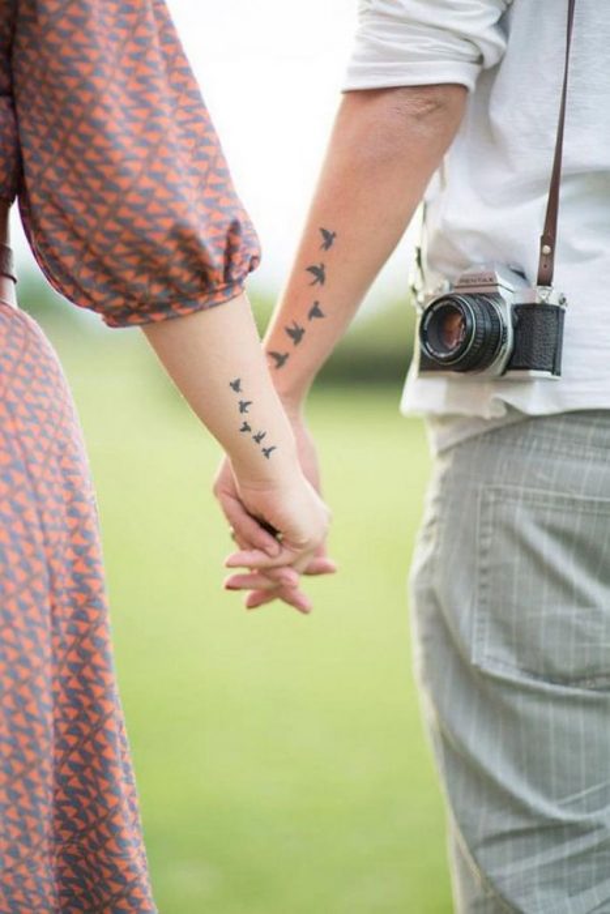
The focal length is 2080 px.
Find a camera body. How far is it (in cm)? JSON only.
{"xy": [491, 328], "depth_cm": 177.0}
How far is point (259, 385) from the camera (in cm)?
157.5
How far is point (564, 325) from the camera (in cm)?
175.7
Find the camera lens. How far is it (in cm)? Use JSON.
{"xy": [461, 332], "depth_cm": 177.3}
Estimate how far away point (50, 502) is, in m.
1.499
